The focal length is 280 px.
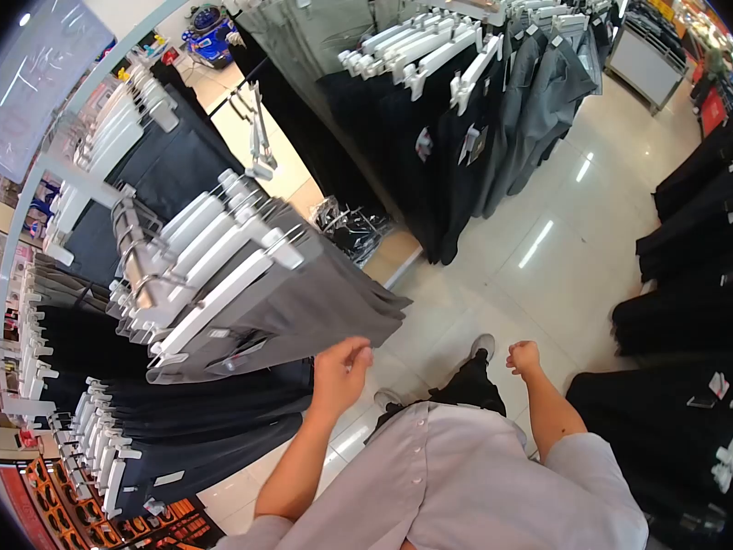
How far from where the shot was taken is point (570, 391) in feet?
3.601

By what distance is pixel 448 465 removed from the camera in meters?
0.282

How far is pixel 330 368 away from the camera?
1.119 feet

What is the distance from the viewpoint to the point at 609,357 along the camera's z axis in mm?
1069

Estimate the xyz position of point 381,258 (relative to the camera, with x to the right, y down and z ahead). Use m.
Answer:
(0.075, -0.082, 1.435)

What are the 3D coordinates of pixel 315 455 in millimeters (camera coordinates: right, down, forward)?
(-72, 253, 332)

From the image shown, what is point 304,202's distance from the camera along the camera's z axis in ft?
4.898

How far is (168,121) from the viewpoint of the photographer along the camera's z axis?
0.915 feet

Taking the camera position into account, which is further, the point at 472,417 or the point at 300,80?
the point at 300,80

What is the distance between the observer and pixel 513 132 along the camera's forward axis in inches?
28.73

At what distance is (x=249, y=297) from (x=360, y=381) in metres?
0.182

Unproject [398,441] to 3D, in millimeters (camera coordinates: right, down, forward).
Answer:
(49, 257, 377)

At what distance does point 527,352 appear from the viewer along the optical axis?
51.7 cm

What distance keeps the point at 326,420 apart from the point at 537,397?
37.8cm

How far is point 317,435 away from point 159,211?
432mm

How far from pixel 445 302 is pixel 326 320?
920 mm

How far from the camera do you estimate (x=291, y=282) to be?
1.204 feet

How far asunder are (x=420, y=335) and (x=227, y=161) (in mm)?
1149

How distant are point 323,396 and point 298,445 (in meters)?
0.082
